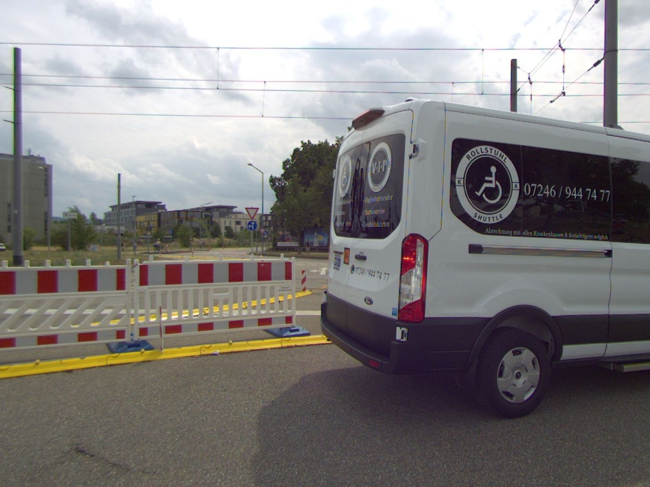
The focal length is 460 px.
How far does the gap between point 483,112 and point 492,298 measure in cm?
140

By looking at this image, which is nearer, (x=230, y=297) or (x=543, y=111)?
(x=543, y=111)

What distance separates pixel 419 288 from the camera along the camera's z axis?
333cm

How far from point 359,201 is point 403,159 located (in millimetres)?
480

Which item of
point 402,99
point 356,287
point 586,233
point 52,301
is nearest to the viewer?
point 402,99

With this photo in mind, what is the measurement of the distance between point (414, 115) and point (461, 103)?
44 centimetres

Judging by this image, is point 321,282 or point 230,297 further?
point 230,297

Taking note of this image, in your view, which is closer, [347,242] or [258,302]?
[347,242]

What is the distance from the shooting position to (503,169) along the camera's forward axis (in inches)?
140

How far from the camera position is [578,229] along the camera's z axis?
12.6 ft

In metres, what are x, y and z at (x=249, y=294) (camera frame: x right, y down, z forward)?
(-1.51, 0.98, 9.44)

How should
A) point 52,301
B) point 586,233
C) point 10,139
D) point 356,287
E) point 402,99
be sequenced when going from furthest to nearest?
1. point 10,139
2. point 52,301
3. point 586,233
4. point 356,287
5. point 402,99

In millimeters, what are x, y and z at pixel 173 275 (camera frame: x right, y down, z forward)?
(-1979, 413, 6249)

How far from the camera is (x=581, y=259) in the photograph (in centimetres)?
381

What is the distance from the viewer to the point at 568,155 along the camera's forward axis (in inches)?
148

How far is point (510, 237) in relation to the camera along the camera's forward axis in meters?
3.55

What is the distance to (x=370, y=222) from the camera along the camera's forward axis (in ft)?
11.3

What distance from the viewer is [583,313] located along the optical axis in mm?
3838

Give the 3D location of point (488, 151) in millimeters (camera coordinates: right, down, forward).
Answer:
(1276, -688, 3493)

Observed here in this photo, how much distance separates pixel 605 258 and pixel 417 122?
7.02 feet

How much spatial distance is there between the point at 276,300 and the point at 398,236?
20.6 ft

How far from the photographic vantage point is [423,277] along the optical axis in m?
3.33

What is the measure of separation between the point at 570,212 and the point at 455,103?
135 cm
